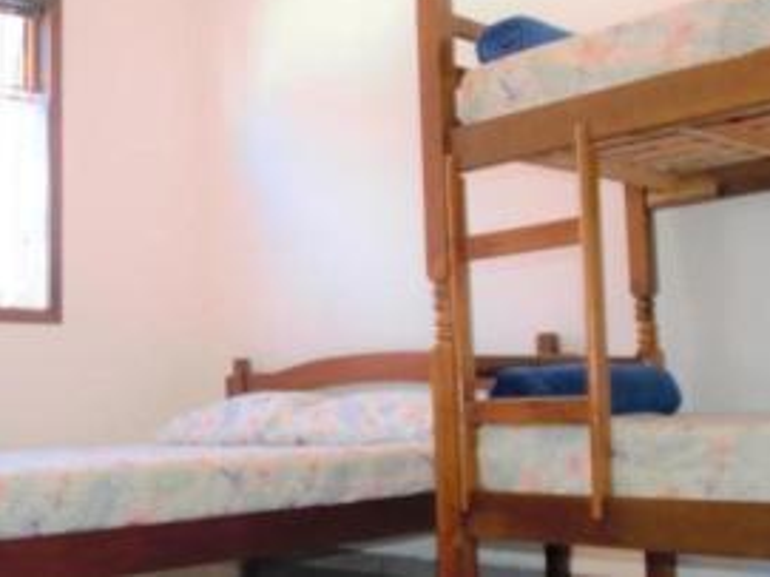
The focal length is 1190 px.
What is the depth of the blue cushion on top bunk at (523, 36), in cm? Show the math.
Edges: (477, 61), (571, 31)
Actual size ≈ 21.7 cm
Size in the image = √((571 - 477)² + (61 - 31)²) = 99 px
Distance from the camera = focal length × actual size / size in the image = 1190 × 21.7 / 99 = 260.8 cm
